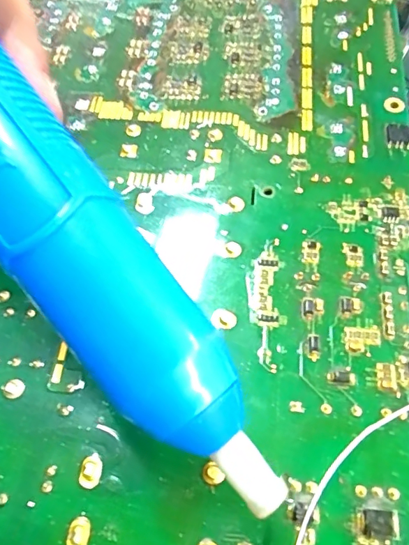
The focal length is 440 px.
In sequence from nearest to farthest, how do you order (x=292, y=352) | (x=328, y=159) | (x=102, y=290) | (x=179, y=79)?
(x=102, y=290) → (x=292, y=352) → (x=328, y=159) → (x=179, y=79)

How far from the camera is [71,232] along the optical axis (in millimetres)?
83

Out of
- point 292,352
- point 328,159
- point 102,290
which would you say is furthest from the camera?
point 328,159

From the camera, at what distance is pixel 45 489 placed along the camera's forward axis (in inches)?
4.03

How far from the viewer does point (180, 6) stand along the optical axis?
20.3 centimetres

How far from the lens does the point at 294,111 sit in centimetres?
16.8

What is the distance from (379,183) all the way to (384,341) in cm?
5.7

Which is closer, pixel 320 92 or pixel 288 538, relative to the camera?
pixel 288 538

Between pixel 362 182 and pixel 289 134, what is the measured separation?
0.103 ft

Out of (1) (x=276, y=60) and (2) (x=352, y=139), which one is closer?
(2) (x=352, y=139)

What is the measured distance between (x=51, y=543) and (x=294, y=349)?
76 millimetres

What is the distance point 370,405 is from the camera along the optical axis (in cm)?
11.1

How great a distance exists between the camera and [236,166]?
6.13 inches

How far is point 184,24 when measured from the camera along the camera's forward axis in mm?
196

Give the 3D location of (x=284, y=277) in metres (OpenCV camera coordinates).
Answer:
(0.024, 0.002, 0.132)

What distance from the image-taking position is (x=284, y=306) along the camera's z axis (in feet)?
0.417

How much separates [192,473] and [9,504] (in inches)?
1.69

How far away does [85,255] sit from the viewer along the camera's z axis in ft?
0.273

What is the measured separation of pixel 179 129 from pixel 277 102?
1.49 inches

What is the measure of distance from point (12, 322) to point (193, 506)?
0.233 feet

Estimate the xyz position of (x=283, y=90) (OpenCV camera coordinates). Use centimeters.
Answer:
(3.0, -6.7, 17.5)

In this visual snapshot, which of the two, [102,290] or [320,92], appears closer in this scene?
[102,290]

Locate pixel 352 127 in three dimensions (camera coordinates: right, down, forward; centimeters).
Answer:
(5.3, -5.1, 16.4)
